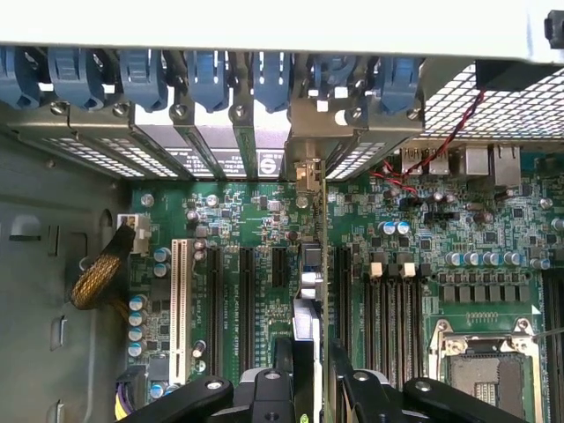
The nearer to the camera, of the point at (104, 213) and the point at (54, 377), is the point at (54, 377).
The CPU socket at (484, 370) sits 225mm from the camera.
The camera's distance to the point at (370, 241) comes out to 230mm.
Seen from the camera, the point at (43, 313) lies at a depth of 147mm.
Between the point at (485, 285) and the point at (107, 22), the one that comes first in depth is the point at (107, 22).
